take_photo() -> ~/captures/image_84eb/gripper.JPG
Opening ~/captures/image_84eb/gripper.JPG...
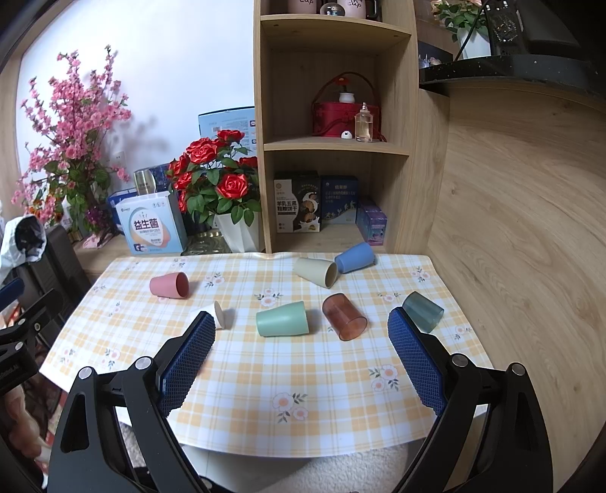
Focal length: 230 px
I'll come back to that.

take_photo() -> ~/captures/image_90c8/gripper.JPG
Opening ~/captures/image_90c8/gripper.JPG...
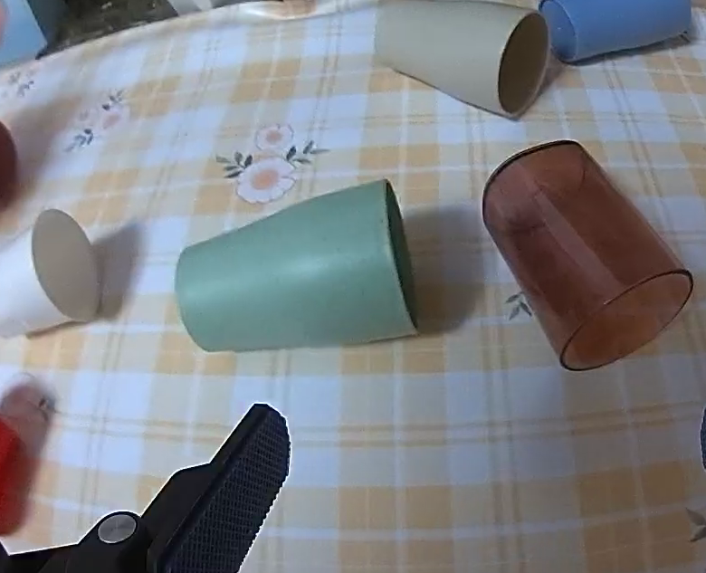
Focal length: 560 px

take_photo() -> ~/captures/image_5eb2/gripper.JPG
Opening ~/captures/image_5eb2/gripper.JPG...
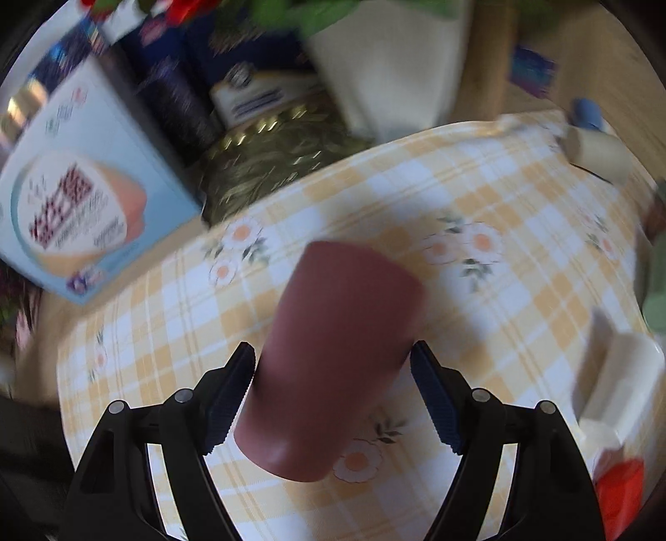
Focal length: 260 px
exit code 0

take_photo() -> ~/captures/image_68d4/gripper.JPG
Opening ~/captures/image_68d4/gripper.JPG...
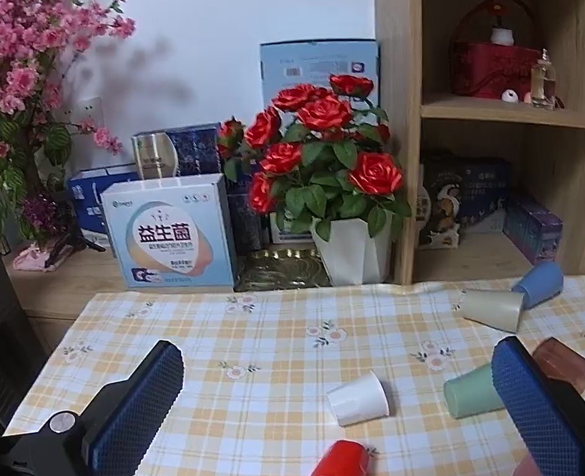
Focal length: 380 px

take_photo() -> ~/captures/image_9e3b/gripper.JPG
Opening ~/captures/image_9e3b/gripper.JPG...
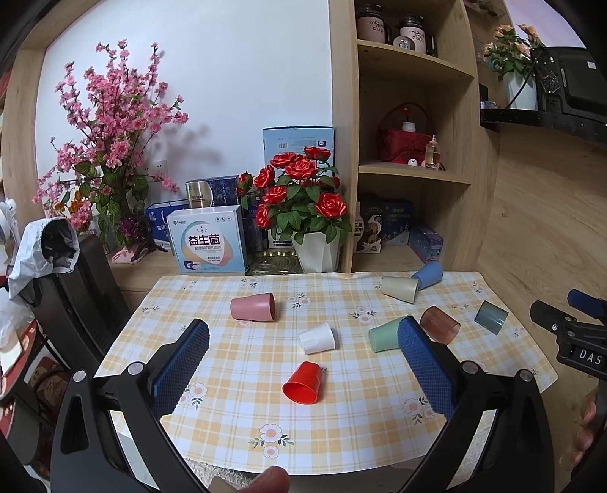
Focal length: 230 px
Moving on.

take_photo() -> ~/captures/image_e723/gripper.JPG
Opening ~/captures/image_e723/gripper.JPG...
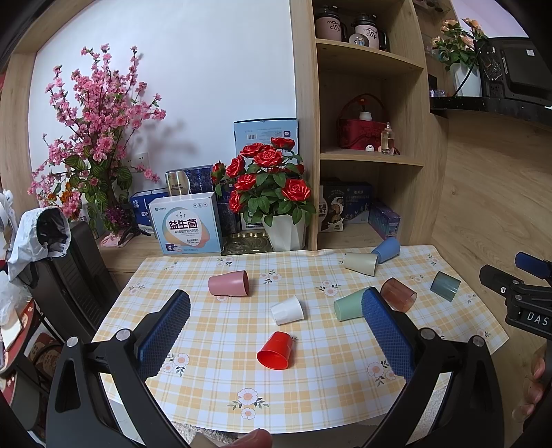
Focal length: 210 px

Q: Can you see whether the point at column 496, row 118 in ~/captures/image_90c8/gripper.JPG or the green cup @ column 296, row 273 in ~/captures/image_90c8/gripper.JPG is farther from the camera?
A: The point at column 496, row 118 in ~/captures/image_90c8/gripper.JPG.
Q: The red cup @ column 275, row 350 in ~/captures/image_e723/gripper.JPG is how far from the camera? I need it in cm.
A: 35.5 cm.
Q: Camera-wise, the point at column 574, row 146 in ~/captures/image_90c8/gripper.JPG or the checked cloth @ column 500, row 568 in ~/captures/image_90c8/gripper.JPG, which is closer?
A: The checked cloth @ column 500, row 568 in ~/captures/image_90c8/gripper.JPG.
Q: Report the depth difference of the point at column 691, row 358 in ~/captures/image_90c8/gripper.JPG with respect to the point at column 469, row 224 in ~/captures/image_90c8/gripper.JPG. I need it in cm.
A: -6.6 cm.
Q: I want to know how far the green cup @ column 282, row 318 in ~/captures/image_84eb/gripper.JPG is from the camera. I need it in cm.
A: 46.5 cm.
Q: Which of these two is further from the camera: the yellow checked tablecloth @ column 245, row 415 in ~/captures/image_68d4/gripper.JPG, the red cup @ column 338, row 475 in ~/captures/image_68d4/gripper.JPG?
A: The yellow checked tablecloth.
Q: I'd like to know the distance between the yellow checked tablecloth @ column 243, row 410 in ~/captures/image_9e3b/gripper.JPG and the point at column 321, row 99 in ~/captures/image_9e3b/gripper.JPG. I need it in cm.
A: 104.4 cm.
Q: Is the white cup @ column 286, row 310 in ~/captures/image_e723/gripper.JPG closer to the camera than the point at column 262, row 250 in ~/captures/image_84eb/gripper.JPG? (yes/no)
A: Yes.
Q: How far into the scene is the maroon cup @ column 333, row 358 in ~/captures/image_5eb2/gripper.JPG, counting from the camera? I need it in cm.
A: 9.4 cm.
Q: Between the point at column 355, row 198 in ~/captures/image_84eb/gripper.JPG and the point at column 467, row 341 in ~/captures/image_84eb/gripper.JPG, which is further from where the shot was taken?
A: The point at column 355, row 198 in ~/captures/image_84eb/gripper.JPG.
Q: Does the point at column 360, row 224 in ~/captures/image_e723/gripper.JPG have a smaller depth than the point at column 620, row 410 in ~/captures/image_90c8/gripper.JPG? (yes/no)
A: No.
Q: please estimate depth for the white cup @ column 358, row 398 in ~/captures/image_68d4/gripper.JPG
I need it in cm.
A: 44.0 cm.
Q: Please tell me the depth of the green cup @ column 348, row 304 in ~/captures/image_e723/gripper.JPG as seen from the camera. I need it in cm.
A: 46.0 cm.
